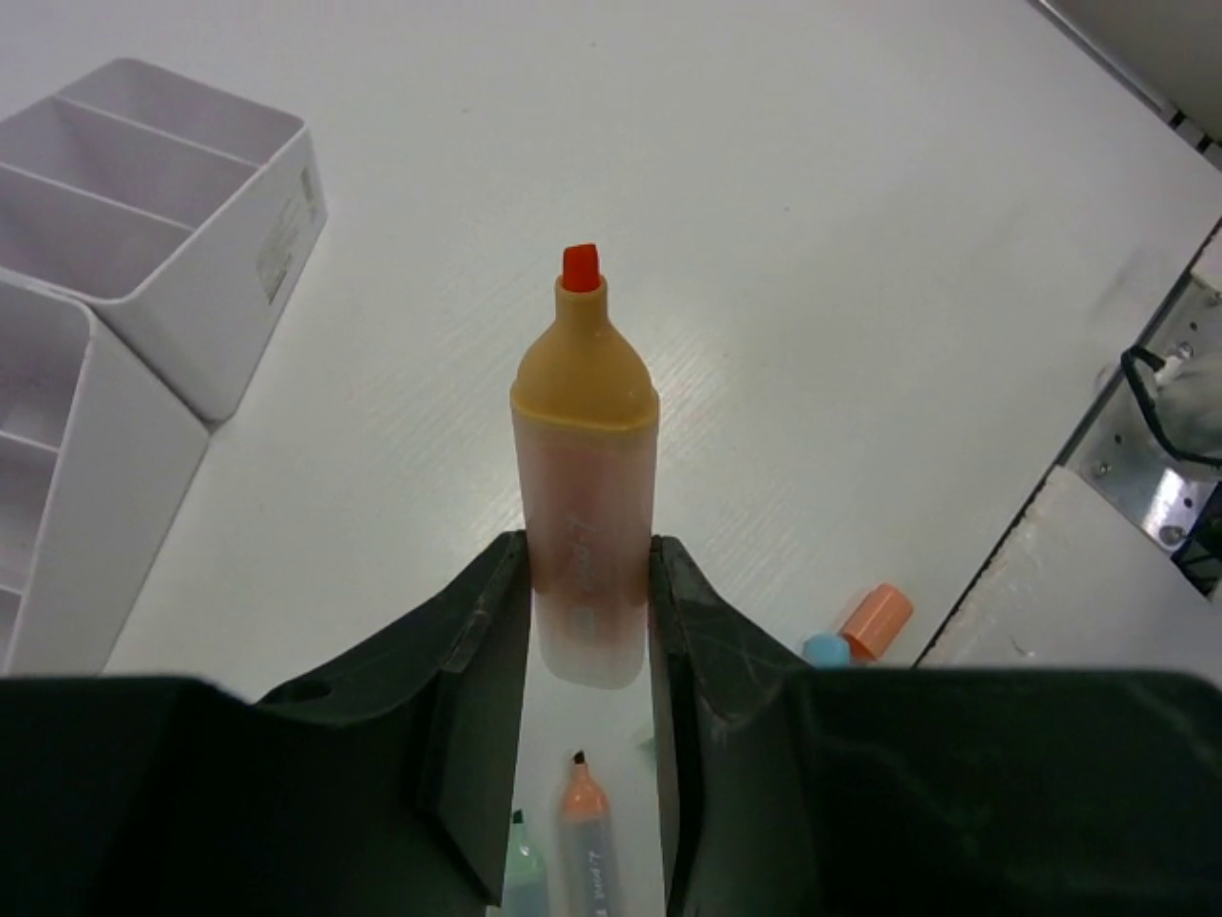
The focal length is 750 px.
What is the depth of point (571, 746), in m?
0.373
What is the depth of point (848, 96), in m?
0.526
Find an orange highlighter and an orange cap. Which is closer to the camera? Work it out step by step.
Orange highlighter: pixel (583, 396), depth: about 10.8 cm
Orange cap: pixel (884, 612), depth: about 40.9 cm
Comparison: 10.8 < 40.9
Closer to the camera: orange highlighter
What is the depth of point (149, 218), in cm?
28.7
